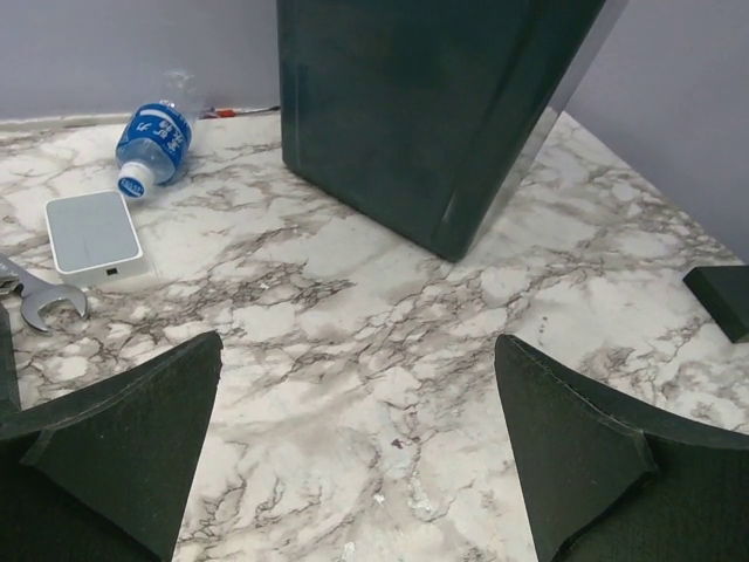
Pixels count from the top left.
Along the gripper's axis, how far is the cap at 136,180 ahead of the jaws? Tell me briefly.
Something like 0.291 meters.
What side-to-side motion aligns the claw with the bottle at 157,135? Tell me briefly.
0.225 meters left to line up with the bottle at 157,135.
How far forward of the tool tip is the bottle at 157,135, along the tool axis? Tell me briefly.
That'd be 0.348 meters.
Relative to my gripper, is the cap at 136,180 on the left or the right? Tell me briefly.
My answer: left.
